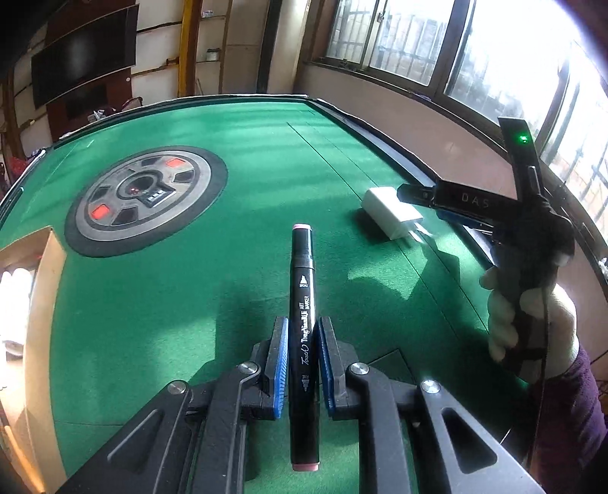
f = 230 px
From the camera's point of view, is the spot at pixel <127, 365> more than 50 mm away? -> Yes.
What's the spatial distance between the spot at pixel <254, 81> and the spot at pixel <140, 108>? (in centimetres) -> 173.8 cm.
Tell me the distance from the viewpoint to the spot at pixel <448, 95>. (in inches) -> 30.5 in.
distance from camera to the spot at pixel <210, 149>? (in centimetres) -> 30.8 cm.
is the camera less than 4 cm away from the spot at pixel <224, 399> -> No.
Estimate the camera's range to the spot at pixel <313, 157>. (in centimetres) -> 33.1 cm.
